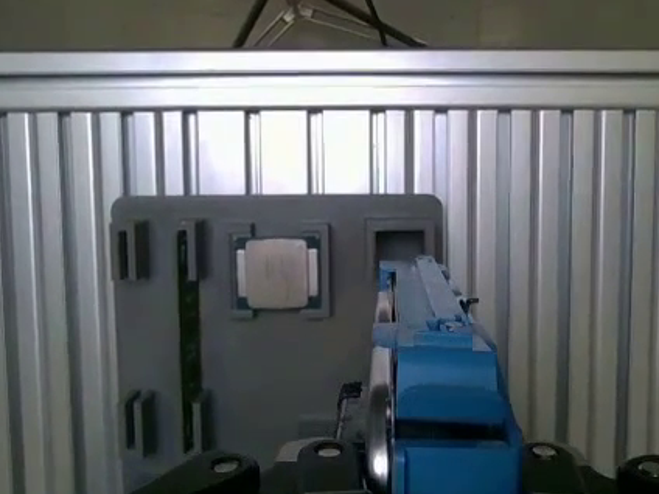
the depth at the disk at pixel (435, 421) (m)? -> Approximately 0.117 meters
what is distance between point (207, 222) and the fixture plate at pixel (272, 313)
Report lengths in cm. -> Approximately 6.9 centimeters
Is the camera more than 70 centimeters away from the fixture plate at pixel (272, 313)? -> No
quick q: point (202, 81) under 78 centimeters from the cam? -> Yes
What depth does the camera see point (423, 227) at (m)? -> Approximately 0.374 meters
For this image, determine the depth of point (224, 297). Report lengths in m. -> Approximately 0.389 meters
